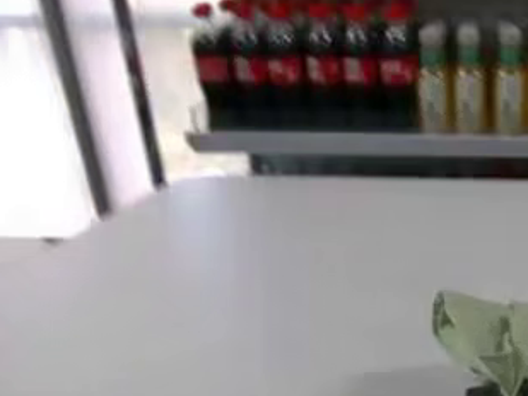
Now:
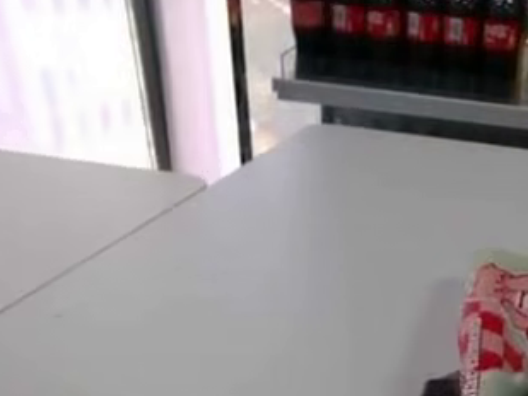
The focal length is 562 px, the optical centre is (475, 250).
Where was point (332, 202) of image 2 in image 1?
[169, 248]
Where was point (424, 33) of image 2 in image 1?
[325, 76]
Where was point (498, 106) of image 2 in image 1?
[406, 137]
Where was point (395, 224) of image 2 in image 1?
[222, 262]
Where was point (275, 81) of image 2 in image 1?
[189, 135]
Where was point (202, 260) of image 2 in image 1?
[19, 314]
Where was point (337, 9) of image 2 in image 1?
[240, 61]
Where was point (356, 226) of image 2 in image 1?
[183, 268]
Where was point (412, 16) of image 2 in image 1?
[311, 61]
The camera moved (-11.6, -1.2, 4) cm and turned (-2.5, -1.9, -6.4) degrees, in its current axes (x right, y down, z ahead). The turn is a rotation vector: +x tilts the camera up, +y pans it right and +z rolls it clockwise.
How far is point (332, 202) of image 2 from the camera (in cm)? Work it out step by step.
Same point in image 1: (169, 248)
Lens distortion: small
Corrected for the turn = (169, 248) rotated by (2.5, 1.9, 6.4) degrees = (195, 191)
Disparity in x = 195 - 332 = -137 px
Pixels from centre = 195 - 475 = -280 px
Depth = (focal length · move right - pixels from centre · move ahead) / disparity = (562 · (-11.6) - (-280) · 4) / (-137) = (-6519.2 - (-1120)) / (-137) = -5399.2 / (-137) = 39.4 cm
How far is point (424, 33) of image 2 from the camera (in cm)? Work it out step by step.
Same point in image 1: (325, 76)
Lens distortion: small
Corrected for the turn = (325, 76) rotated by (2.5, 1.9, 6.4) degrees = (364, 35)
Disparity in x = 364 - 424 = -60 px
Pixels from centre = 364 - 475 = -111 px
Depth = (focal length · move right - pixels from centre · move ahead) / disparity = (562 · (-11.6) - (-111) · 4) / (-60) = (-6519.2 - (-444)) / (-60) = -6075.2 / (-60) = 101.3 cm
